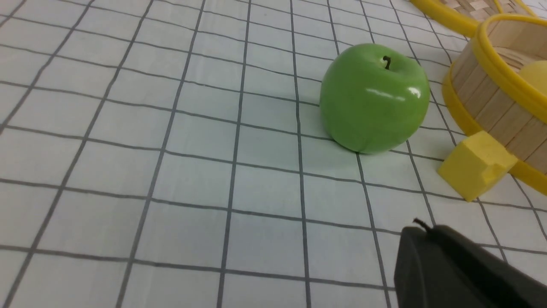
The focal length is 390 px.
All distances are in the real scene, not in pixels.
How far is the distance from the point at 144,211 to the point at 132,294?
46 millimetres

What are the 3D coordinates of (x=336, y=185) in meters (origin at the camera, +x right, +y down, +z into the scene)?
(0.042, 0.018, 0.264)

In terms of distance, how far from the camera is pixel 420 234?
0.353 ft

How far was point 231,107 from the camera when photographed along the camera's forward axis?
0.290 m

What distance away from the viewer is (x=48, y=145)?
0.227 m

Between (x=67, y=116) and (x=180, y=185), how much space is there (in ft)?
0.284

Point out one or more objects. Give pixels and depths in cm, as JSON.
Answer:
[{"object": "basket wall", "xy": [492, 107], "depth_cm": 32.3}]

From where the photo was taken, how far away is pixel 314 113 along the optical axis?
0.311 m

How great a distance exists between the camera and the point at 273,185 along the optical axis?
0.250 metres

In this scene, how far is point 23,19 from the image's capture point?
0.977 ft

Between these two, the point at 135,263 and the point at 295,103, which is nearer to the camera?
the point at 135,263

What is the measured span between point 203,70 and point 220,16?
0.294 ft

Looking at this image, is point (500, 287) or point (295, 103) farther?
point (295, 103)

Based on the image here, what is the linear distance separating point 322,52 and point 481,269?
0.314 meters

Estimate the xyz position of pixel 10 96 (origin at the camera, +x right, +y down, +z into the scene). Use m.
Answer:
(-0.168, -0.040, 0.244)

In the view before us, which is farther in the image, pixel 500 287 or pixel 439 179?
pixel 439 179

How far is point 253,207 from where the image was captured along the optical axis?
0.235 metres

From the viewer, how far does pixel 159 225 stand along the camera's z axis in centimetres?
21.1
